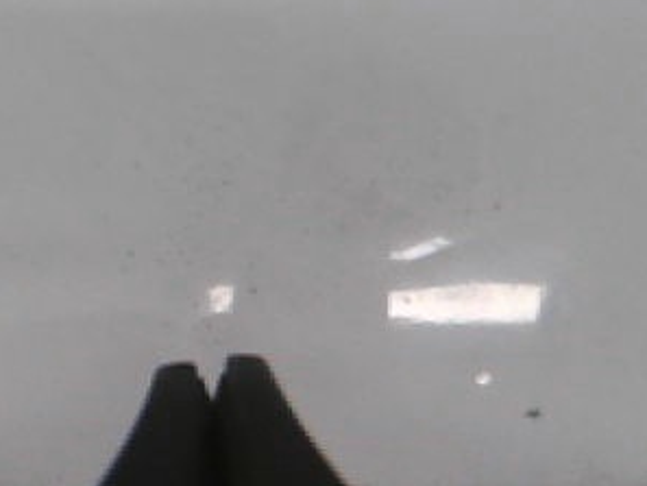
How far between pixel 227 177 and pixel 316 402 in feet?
0.116

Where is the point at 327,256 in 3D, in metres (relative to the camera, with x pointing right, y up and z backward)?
(0.001, -0.002, -0.158)

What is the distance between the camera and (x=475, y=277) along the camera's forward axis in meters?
0.158

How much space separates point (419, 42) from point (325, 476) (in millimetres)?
84

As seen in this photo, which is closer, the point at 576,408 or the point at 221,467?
the point at 221,467

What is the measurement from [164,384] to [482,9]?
0.263 ft

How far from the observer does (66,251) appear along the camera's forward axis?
0.517ft

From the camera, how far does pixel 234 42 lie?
15.8cm

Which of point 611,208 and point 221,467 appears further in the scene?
point 611,208

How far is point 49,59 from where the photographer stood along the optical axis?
0.157m

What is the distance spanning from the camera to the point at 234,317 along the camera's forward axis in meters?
0.158

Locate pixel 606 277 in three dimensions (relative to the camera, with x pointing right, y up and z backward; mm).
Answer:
(40, -5, -158)

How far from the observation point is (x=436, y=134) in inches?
6.21

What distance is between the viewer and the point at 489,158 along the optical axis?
0.518 ft

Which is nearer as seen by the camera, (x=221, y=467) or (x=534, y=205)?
(x=221, y=467)

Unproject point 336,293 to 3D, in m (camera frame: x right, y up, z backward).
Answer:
(0.002, -0.007, -0.158)

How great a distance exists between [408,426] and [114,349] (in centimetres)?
4.4

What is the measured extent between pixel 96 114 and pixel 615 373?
0.084m

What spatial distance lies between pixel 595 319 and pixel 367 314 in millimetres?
32

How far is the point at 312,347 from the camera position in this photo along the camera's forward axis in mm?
159

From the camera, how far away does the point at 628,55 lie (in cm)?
15.7
